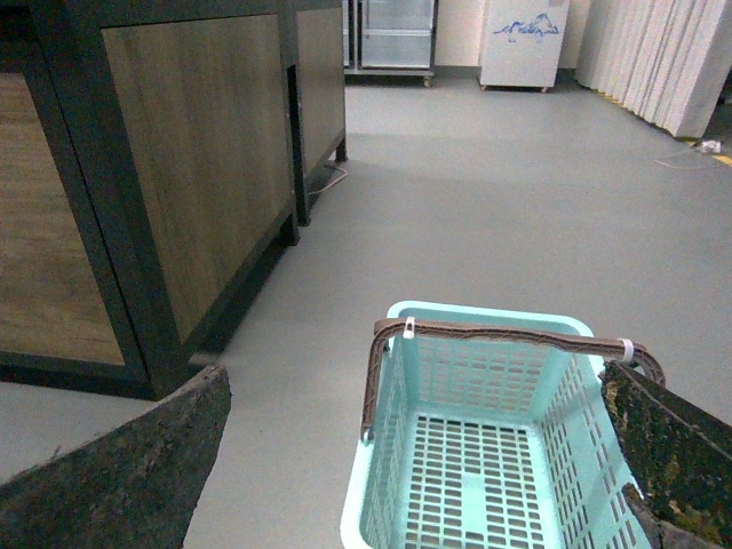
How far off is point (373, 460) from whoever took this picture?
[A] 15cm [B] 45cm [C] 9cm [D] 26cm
B

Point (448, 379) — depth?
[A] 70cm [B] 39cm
A

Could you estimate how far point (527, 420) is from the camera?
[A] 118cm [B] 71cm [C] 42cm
B

